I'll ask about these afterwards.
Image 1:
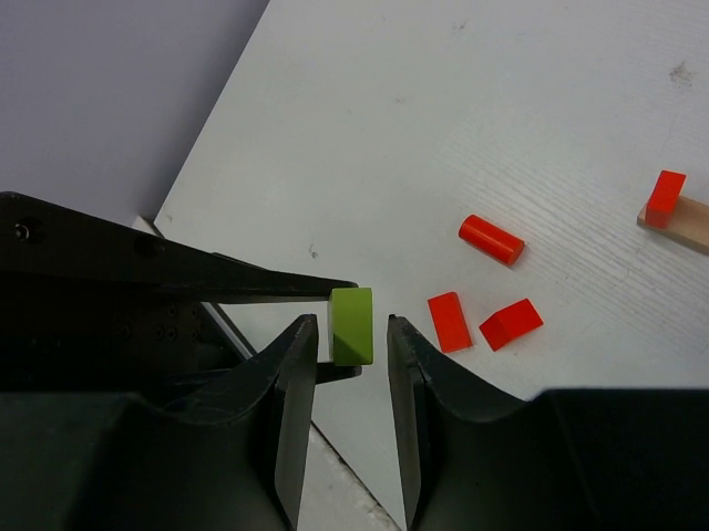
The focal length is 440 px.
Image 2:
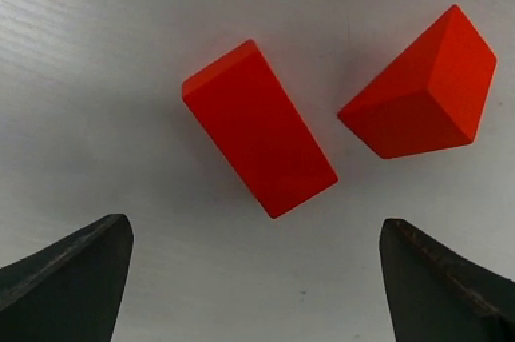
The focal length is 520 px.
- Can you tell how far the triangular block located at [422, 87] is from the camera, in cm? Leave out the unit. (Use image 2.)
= 14.1
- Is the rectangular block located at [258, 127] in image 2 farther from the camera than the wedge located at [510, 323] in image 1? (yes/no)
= no
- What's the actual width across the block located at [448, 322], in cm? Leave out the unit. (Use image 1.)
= 2.5
